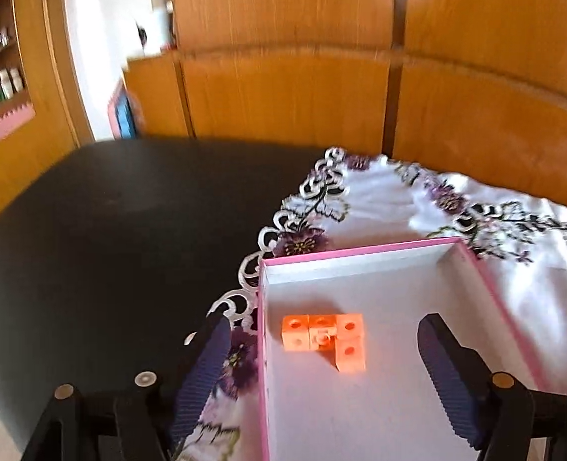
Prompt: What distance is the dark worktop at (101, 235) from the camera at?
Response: 0.367 m.

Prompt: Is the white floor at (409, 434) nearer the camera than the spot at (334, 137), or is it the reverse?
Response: The white floor at (409, 434).

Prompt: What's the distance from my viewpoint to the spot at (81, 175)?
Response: 0.523 m.

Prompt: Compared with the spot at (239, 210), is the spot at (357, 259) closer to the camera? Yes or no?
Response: Yes.

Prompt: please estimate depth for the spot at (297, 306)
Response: 0.253 m.

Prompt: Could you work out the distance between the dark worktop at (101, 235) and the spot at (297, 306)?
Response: 0.291 m.

